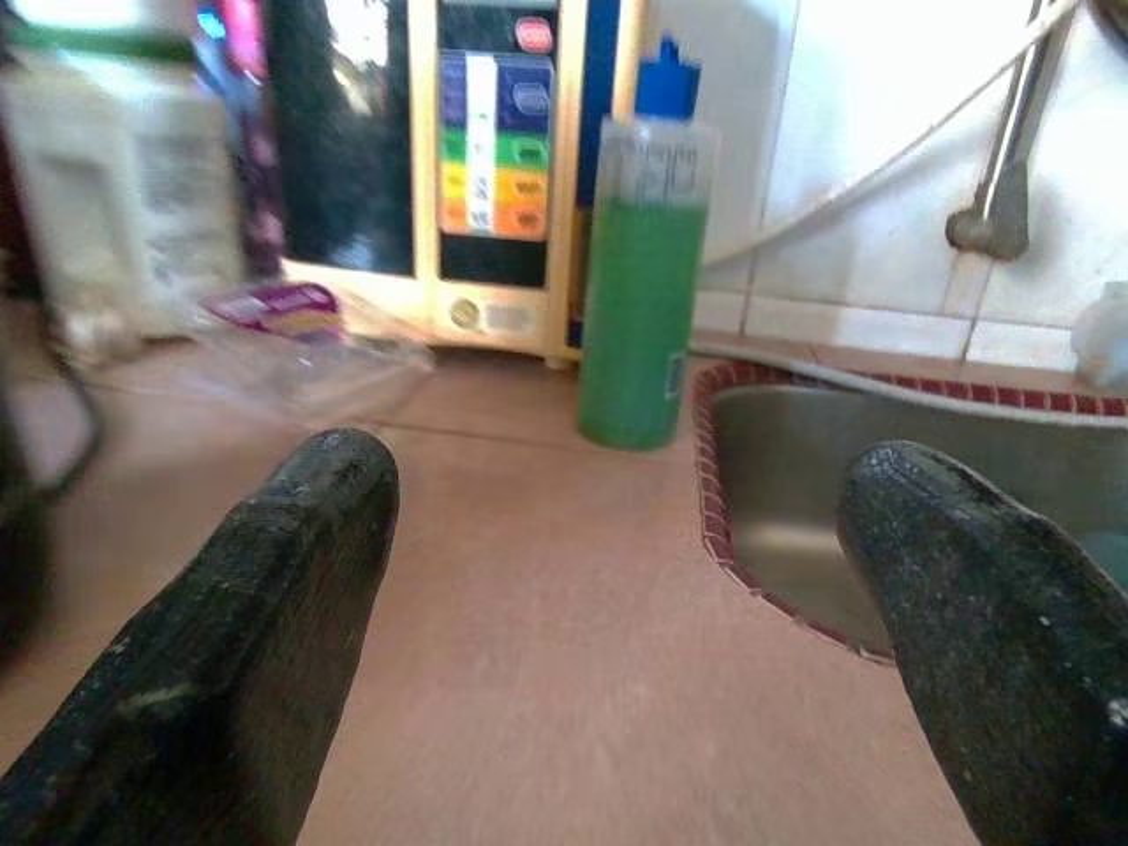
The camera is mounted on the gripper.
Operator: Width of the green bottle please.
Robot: 5.4 centimeters
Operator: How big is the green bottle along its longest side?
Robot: 19.8 centimeters
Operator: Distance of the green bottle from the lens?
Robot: 35.2 centimeters
